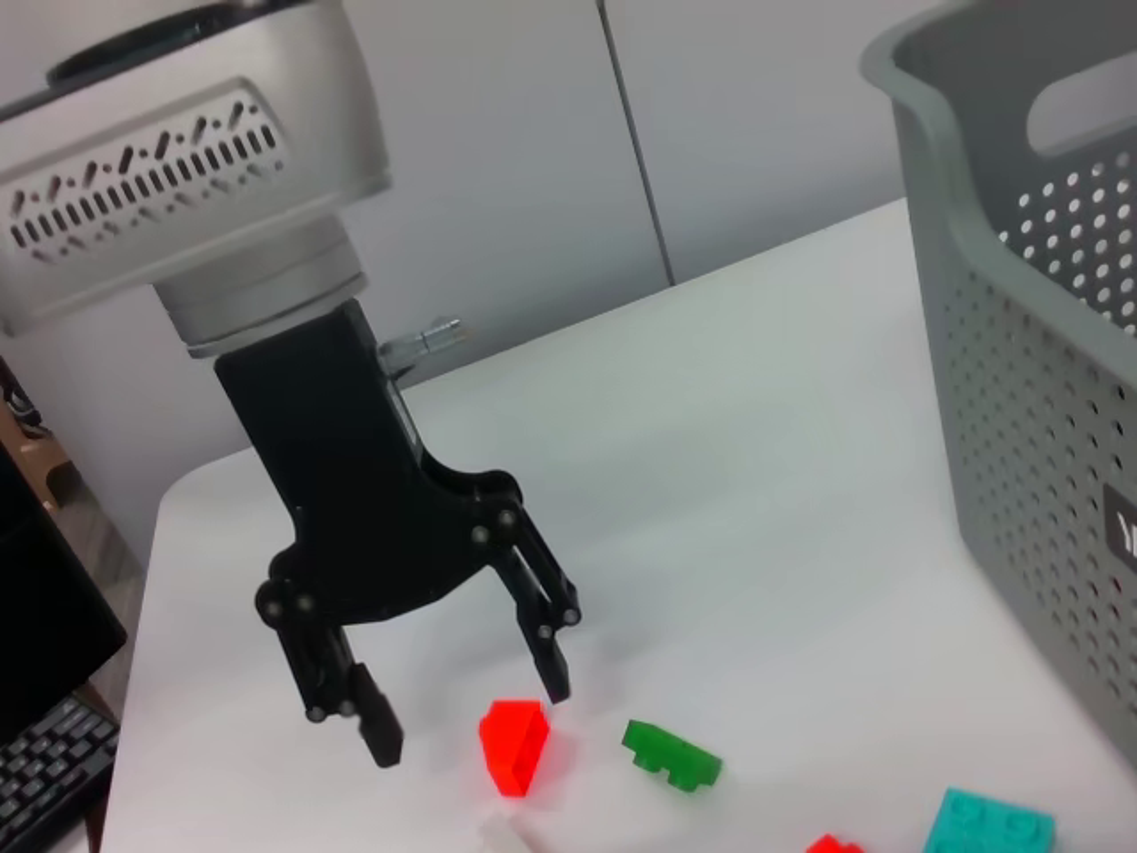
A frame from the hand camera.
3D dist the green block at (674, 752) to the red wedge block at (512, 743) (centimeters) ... 5.9
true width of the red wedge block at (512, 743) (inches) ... 1.0
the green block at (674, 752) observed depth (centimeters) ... 37.4
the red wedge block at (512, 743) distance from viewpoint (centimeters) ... 38.9
